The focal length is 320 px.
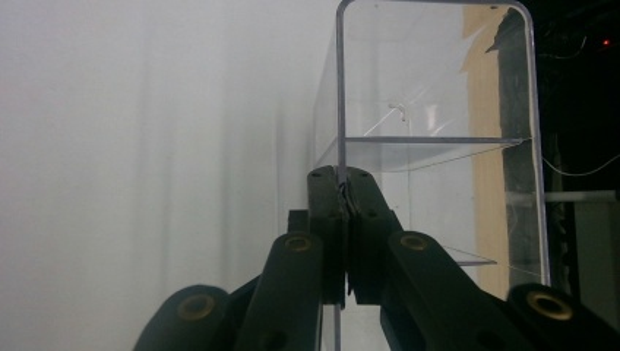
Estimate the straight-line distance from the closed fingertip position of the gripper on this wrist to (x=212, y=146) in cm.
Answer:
10.6

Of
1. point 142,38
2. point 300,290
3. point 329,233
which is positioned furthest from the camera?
point 142,38

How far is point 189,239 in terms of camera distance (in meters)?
0.179

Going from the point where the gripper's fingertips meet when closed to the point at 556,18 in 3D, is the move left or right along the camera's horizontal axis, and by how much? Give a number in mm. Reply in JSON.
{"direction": "right", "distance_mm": 973}

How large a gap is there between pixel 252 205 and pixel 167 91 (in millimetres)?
83

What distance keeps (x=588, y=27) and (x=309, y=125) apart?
1.772m

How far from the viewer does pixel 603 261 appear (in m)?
1.176

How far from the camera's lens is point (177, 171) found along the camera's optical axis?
0.180m

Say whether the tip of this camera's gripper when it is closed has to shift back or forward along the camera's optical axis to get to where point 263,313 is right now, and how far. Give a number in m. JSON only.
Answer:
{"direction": "back", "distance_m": 0.058}

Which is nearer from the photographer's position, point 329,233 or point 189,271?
point 329,233

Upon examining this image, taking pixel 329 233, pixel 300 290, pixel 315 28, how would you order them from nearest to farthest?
1. pixel 300 290
2. pixel 329 233
3. pixel 315 28

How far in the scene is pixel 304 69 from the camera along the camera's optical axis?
228 millimetres

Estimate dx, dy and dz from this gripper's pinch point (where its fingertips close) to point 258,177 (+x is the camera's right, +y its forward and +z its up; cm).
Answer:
(-4.1, 9.1, 0.7)

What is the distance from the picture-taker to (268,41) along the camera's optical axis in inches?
8.50

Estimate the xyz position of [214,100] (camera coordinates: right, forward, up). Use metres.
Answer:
(-0.058, 0.194, 0.046)

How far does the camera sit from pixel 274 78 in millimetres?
216

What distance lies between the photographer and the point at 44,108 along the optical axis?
15.2 centimetres

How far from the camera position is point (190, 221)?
0.181 meters

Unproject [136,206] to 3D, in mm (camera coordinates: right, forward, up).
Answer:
(-91, 167, -16)

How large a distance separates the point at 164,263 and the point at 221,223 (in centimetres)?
3.7

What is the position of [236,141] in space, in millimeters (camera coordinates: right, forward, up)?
(-45, 198, 22)

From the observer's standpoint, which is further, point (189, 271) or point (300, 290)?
point (189, 271)

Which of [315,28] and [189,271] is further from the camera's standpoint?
[315,28]

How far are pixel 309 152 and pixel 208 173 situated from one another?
0.071 m

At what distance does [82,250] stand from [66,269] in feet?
0.034

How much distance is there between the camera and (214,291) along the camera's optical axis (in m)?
0.059

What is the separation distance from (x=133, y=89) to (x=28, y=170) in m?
0.062
